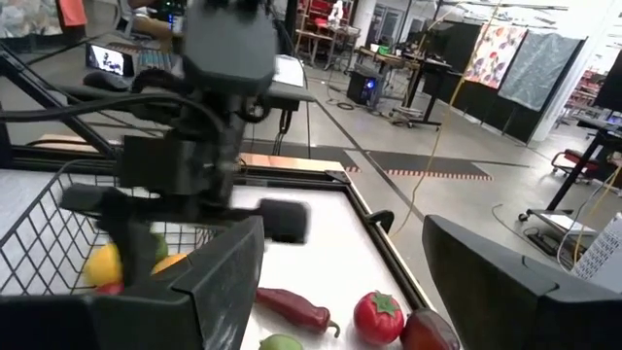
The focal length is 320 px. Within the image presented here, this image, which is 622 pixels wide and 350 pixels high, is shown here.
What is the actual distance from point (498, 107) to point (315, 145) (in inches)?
152.91

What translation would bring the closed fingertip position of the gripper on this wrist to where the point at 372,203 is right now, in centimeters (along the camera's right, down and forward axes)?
(44.6, 19.5, 238.2)

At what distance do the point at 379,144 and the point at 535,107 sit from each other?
9.470ft

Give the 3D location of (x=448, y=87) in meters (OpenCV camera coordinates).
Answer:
(2.164, -1.434, 5.077)

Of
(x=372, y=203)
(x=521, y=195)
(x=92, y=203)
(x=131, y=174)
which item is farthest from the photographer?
(x=521, y=195)

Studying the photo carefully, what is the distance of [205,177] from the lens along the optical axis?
8.85 inches

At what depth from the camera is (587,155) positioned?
2558 millimetres

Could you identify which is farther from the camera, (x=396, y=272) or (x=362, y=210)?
(x=362, y=210)

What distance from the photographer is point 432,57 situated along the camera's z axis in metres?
4.34

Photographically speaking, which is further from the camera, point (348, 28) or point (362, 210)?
point (348, 28)

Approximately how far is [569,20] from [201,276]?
20.152 feet

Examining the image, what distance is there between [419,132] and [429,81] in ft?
3.43

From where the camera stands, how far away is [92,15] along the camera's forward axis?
14.739ft

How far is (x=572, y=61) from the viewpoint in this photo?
438.7 cm

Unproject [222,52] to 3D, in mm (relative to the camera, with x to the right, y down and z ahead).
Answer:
(-60, -80, 204)

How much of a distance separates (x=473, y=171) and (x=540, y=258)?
4.808 feet

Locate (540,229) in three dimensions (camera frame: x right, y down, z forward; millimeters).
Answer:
(1926, 455, 2659)

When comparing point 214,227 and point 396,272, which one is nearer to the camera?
point 214,227

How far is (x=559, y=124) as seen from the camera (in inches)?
217.95

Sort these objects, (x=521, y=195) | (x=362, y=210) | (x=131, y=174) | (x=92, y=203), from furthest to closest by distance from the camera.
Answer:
(x=521, y=195), (x=362, y=210), (x=92, y=203), (x=131, y=174)

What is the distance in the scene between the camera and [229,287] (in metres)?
0.07

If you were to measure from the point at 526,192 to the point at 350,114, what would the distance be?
7.883 ft

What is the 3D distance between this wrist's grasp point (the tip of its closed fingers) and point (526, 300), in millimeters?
58

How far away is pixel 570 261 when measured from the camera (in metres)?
2.34

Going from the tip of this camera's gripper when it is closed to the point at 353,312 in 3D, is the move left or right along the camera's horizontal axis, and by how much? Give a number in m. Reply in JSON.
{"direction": "right", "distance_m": 0.045}

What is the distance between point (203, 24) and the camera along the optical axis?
0.20 metres

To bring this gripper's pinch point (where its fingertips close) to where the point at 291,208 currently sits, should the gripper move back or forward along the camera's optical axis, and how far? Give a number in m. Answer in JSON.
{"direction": "forward", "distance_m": 0.129}
